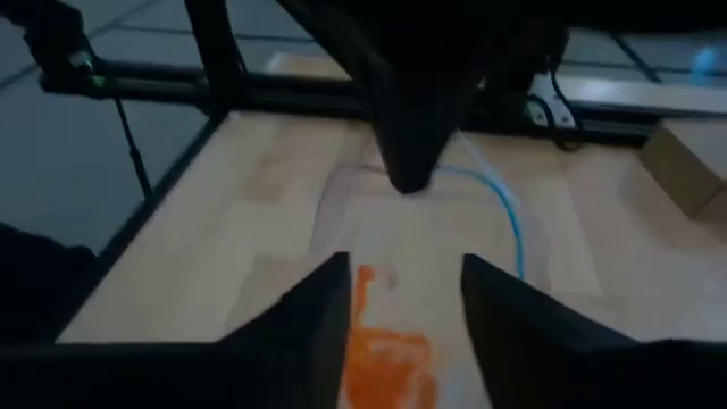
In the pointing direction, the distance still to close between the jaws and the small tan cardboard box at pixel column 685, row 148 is 27.8 cm.
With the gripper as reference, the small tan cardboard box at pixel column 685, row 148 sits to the right.
